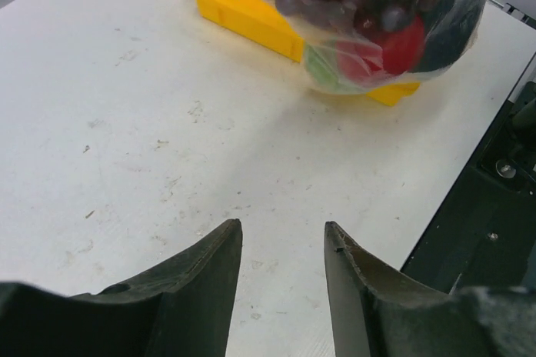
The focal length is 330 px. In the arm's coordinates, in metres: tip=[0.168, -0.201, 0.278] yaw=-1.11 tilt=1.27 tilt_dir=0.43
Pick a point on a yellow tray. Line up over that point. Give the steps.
Yellow tray: pixel (248, 17)
Where the gripper would land: (266, 286)
Gap right in the picture ~ -0.041 m
Gap up in the picture ~ 0.364 m
Picture right, in the arm's axes = (cos(yaw), sin(yaw)) = (cos(-1.11), sin(-1.11)) = (0.445, -0.896)
Picture up, in the arm's axes = (-sin(yaw), cos(yaw)) = (0.896, 0.445)
Move = gap right * picture right + gap up * picture up = -0.041 * (0.445, -0.896) + 0.364 * (0.896, 0.445) = (0.308, 0.199) m
Goal = tip + move = (0.168, -0.201) + (0.308, 0.199) = (0.476, -0.002) m
Length of the move = sqrt(0.308**2 + 0.199**2) = 0.367 m
Lined up before moving (within 0.02 m)? 0.367 >= 0.02, so no
